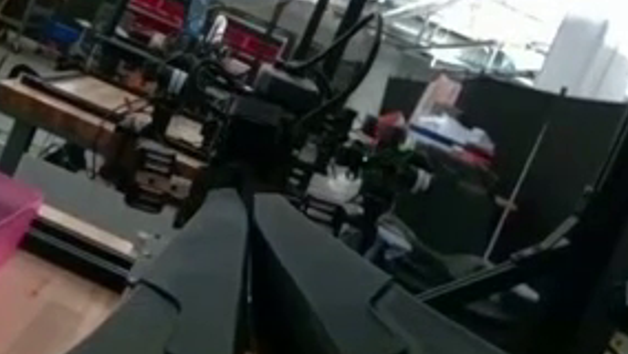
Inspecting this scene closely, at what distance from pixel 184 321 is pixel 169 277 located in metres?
0.010

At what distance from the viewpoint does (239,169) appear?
60.9 cm

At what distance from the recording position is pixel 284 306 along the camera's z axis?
8.2 centimetres

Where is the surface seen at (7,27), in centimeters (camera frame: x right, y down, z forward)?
(-245.4, -118.9, 537.1)

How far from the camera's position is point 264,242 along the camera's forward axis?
0.088 metres

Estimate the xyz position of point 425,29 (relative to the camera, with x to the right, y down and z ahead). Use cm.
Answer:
(80.1, -109.0, 541.6)

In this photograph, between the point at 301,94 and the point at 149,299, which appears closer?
the point at 149,299

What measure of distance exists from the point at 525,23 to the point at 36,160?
4.324 meters

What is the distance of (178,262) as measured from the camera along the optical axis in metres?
0.079

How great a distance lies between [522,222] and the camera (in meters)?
4.136

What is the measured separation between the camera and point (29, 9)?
17.006ft

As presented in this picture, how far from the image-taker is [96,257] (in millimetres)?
766

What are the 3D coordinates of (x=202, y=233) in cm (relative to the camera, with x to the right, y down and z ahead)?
(-1.4, 0.7, 8.8)

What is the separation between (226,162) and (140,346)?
1.821 ft

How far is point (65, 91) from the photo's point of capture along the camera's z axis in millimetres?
1910

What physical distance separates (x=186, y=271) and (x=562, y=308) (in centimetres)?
77.9

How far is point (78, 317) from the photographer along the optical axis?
0.652 metres

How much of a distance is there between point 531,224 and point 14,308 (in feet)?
12.208

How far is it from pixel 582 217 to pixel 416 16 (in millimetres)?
4773
